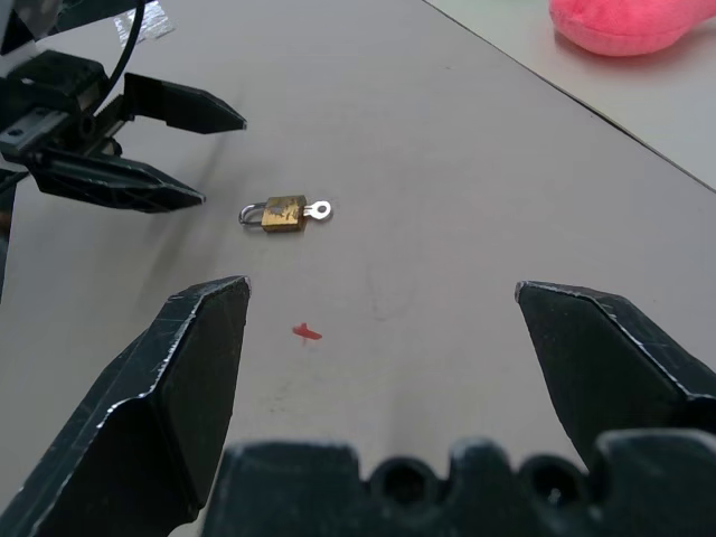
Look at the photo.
Question: the depth at the surface at 324,349?
Answer: 211 millimeters

Question: the depth at the padlock at pixel 285,212?
Answer: 263 millimeters

Question: the depth at the surface at 459,38?
Answer: 371 millimeters

